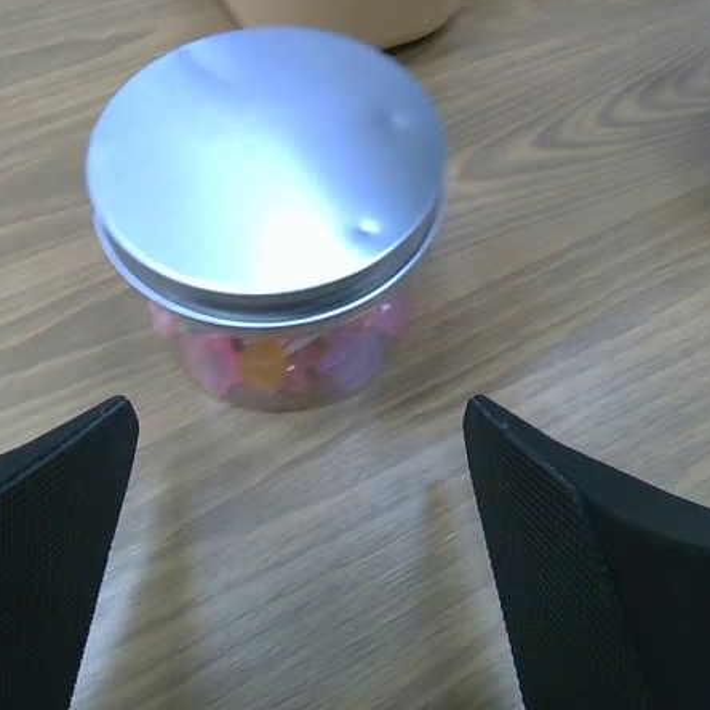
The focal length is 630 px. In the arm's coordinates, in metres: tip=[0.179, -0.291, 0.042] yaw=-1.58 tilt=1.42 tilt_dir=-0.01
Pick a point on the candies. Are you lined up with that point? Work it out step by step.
Candies: at (272, 362)
Where the gripper would land, going straight down: (299, 459)
Error right in the picture: about -0.007 m
Error up in the picture: about 0.018 m
Picture right, in the arm's axes = (cos(yaw), sin(yaw)) = (cos(-1.58), sin(-1.58)) = (-0.009, -1.000)
Picture up, in the arm's axes = (-sin(yaw), cos(yaw)) = (1.000, -0.009)
Move = error right * picture right + error up * picture up = -0.007 * (-0.009, -1.000) + 0.018 * (1.000, -0.009) = (0.018, 0.007) m
Goal = tip + move = (0.179, -0.291) + (0.018, 0.007) = (0.197, -0.284) m
Length of the move = sqrt(0.018^2 + 0.007^2) = 0.019 m
Lined up (within 0.02 m)? 0.019 < 0.02, so yes
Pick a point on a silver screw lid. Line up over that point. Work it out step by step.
Silver screw lid: at (269, 159)
Where the gripper would land, going straight down: (299, 459)
Error right in the picture: about -0.006 m
Error up in the picture: about 0.046 m
Picture right, in the arm's axes = (cos(yaw), sin(yaw)) = (cos(-1.58), sin(-1.58)) = (-0.009, -1.000)
Picture up, in the arm's axes = (-sin(yaw), cos(yaw)) = (1.000, -0.009)
Move = error right * picture right + error up * picture up = -0.006 * (-0.009, -1.000) + 0.046 * (1.000, -0.009) = (0.046, 0.006) m
Goal = tip + move = (0.179, -0.291) + (0.046, 0.006) = (0.225, -0.285) m
Length of the move = sqrt(0.046^2 + 0.006^2) = 0.046 m
Lined up already (within 0.02 m)? 0.046 >= 0.02, so no
